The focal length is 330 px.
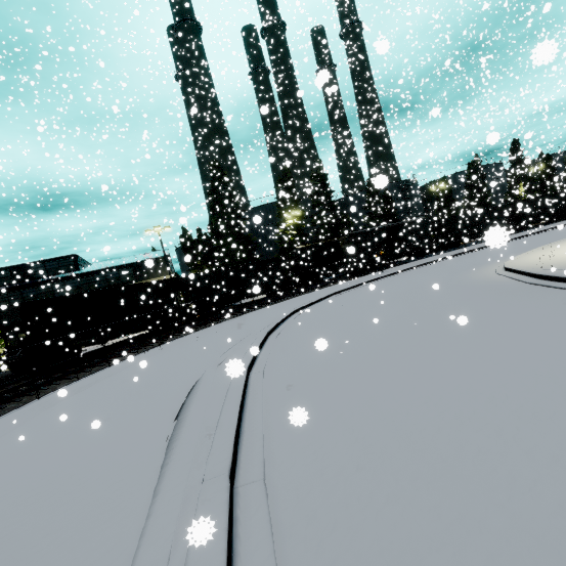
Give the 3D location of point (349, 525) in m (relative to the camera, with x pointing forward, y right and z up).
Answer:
(3.09, 0.65, -2.37)

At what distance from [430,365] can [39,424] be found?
32.3ft

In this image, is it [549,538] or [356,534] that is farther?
[356,534]

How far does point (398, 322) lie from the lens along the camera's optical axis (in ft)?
35.7

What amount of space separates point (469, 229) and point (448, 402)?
43.9 metres

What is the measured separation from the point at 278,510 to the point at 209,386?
485cm

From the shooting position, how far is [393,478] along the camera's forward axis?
3.58 meters

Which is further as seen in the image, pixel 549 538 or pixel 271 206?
pixel 271 206

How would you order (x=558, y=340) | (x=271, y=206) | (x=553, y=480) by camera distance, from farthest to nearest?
(x=271, y=206)
(x=558, y=340)
(x=553, y=480)

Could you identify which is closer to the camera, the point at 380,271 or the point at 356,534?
the point at 356,534

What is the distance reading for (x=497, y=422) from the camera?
4069 millimetres

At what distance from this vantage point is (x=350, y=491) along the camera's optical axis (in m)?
3.54

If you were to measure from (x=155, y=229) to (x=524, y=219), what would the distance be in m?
48.3

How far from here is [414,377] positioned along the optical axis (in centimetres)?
614

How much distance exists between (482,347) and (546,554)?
5014 millimetres

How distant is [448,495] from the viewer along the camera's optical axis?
3.11 metres

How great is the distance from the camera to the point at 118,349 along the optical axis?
842 inches

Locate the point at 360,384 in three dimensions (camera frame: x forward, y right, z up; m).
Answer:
(6.49, 1.59, -2.06)

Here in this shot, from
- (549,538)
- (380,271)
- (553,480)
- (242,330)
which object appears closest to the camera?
(549,538)

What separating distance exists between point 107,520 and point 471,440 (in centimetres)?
440

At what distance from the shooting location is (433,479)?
338 centimetres

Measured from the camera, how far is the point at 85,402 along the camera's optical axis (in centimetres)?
983

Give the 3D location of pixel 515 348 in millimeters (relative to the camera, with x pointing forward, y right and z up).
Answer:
(6253, 4617, -1310)
